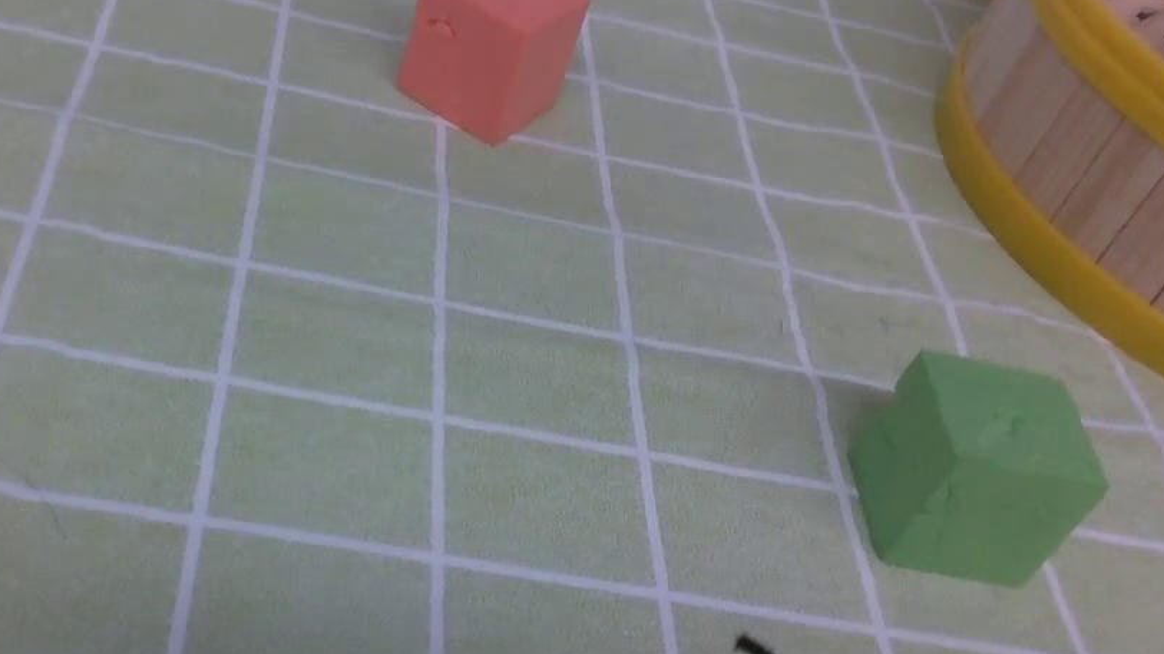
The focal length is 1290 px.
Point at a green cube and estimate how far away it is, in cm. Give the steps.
Location: (975, 463)
Edges: (957, 577), (999, 366)
Size in the image = √((999 - 957)² + (577 - 366)²) = 215 px
Real size ≈ 4.7 cm
Depth = focal length × real size / size in the image = 1290 × 4.7 / 215 = 28.2 cm
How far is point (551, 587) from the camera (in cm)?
25.9
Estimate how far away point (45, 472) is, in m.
0.250
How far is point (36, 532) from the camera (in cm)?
24.0
